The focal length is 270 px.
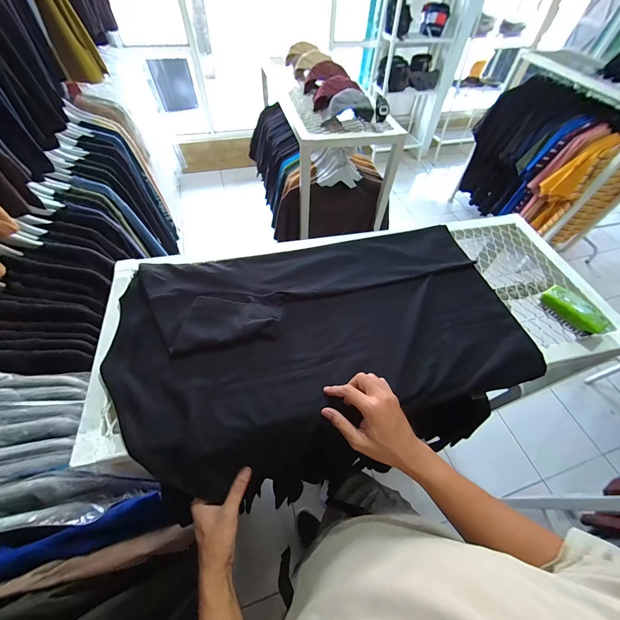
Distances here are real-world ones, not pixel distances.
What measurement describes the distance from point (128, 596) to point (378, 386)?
0.691m

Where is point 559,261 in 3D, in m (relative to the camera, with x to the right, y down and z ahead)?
(0.566, -0.109, 0.623)

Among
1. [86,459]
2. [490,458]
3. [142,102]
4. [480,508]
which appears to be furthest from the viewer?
[142,102]

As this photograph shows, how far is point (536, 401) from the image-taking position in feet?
5.257

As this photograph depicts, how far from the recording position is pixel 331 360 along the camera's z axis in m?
0.489

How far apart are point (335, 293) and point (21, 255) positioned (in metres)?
0.876

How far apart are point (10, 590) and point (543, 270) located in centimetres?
115.3

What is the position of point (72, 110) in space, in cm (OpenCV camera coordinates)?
(-104.1, -87.1, 120.1)

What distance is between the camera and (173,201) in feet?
7.601

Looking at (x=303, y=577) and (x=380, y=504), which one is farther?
(x=380, y=504)

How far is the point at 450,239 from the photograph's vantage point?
65.5cm

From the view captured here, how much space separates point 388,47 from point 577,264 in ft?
7.312

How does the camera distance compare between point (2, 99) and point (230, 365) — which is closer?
point (230, 365)

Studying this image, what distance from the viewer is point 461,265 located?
0.591 meters

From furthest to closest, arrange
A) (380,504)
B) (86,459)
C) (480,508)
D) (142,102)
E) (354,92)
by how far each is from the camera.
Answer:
1. (142,102)
2. (354,92)
3. (380,504)
4. (86,459)
5. (480,508)

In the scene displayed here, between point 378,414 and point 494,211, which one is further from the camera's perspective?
point 494,211

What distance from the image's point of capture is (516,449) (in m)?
1.390

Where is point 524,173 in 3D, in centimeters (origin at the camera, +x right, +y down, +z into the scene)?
(136.1, -86.8, 174.0)

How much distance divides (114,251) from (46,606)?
0.914 meters

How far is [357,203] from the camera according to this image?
1.203 meters

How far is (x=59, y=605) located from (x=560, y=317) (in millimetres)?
1040

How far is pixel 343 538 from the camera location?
40.3 centimetres

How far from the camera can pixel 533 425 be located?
5.192 ft
